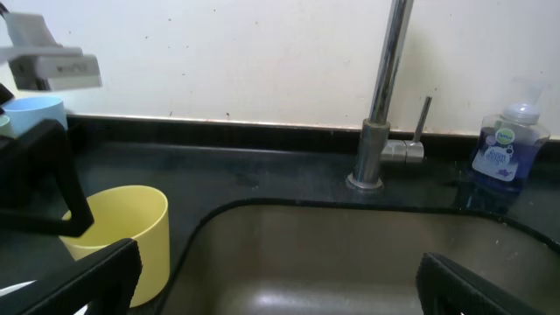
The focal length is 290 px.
After img = np.flipud(img), which side of the soap bottle located at (x=507, y=149) is the faucet located at (x=385, y=97) on, left or right?
Options: left | right
left
If I crop a thin strip at a time from the right side, which of the faucet located at (x=385, y=97) or the soap bottle located at (x=507, y=149) stays in the picture longer?
Options: the soap bottle | the faucet
the faucet
Ranking the objects by how close they appear to the image's bottom edge, closest first, does the soap bottle located at (x=507, y=149) rank above the faucet located at (x=385, y=97)?
Options: yes | no
yes
